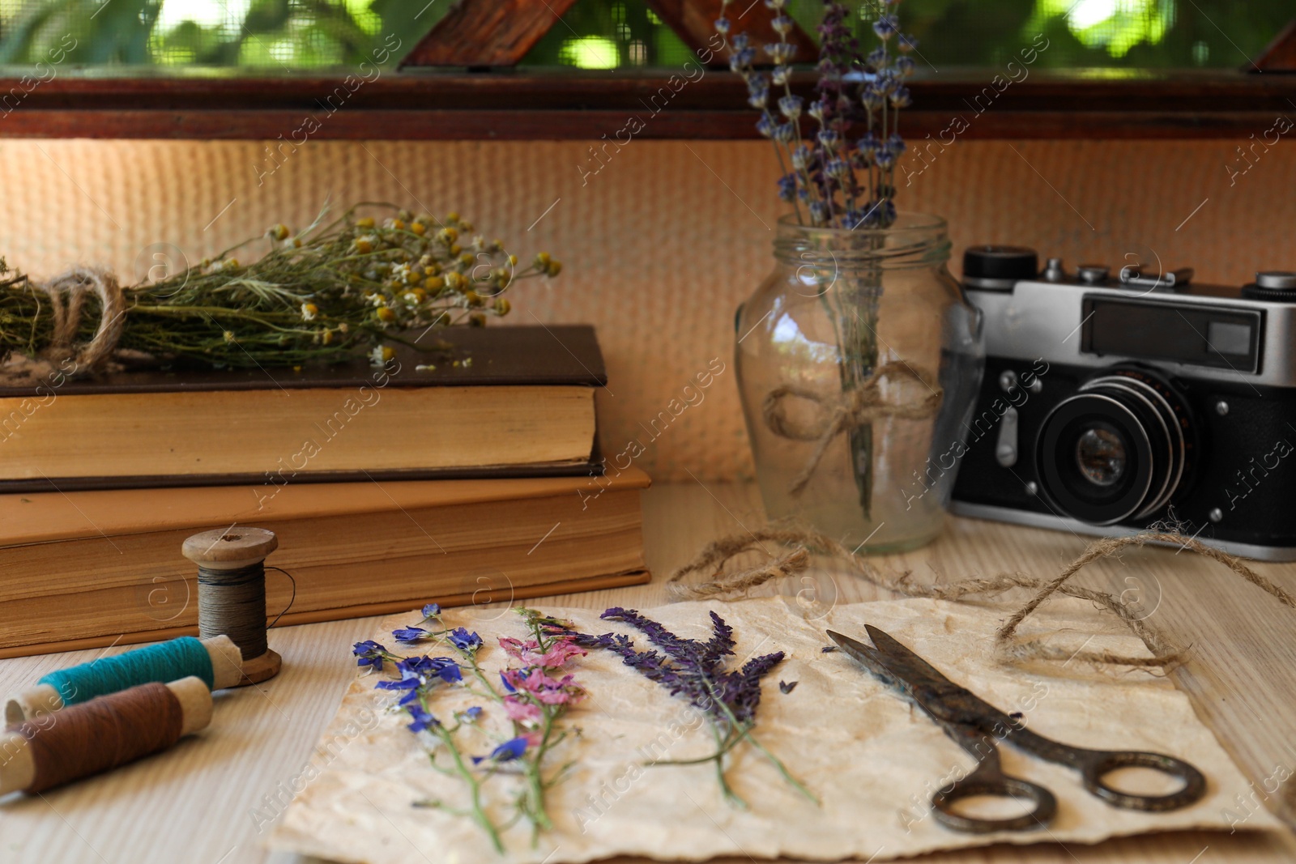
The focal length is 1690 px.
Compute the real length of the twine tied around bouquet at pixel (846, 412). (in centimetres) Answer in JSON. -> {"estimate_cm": 5.4}
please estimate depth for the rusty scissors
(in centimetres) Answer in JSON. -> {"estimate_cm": 40.2}
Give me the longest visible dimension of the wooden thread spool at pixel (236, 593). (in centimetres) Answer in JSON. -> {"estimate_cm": 4.1}
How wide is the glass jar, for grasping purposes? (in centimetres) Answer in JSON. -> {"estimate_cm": 7.6}
